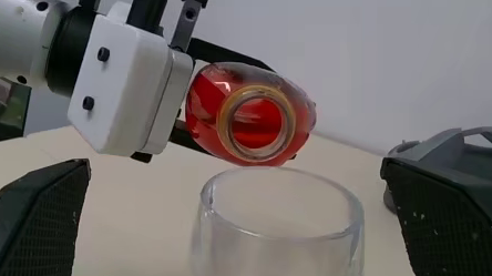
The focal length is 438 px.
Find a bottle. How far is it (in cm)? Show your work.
Position in the image: (245, 114)
Opposite edges: (188, 92), (306, 140)
Span in the image = √((306 − 188)² + (140 − 92)²) = 127 px
True span ≈ 5.7 cm
Distance from the camera = focal length × true span ÷ span in the image = 438 × 5.7 ÷ 127 = 19.7 cm
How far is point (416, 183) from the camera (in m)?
0.09
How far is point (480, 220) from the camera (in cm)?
6.9
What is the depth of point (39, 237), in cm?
7.1
